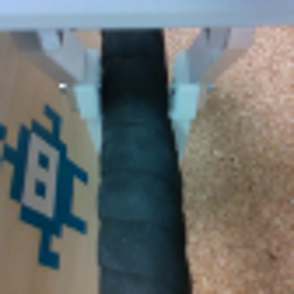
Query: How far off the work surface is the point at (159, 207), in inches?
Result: Around 6.2 inches.
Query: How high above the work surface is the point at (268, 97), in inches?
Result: Around 0.0 inches.
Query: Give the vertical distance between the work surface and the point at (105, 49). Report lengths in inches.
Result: Around 6.2 inches.
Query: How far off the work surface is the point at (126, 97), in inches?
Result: Around 6.2 inches.
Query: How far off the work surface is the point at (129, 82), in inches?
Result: Around 6.2 inches.
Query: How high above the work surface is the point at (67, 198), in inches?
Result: Around 3.8 inches.
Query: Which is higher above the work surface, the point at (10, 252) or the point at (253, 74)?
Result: The point at (10, 252).
